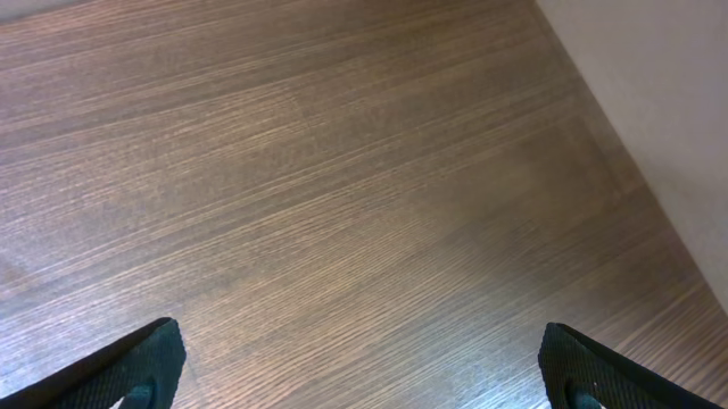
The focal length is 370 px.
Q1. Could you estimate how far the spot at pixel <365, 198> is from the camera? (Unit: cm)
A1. I'd say 34.1 cm.

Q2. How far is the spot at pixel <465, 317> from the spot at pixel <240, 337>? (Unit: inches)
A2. Somewhere around 7.7 in.

